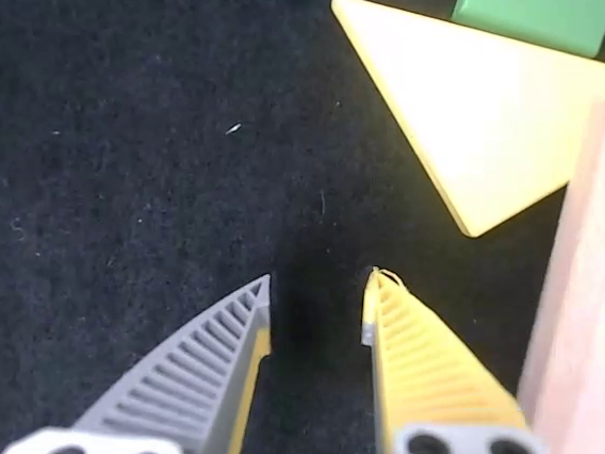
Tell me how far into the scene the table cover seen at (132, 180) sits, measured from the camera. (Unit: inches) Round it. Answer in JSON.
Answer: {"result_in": 5}
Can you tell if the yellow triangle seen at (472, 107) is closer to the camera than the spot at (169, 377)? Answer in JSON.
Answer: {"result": false}
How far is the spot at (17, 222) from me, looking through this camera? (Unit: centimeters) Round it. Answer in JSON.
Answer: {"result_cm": 13}
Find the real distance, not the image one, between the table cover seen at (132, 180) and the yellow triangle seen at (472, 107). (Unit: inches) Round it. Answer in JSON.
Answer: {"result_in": 3}
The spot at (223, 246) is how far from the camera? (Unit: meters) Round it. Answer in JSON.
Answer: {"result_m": 0.13}
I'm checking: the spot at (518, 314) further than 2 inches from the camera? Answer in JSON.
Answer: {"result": true}
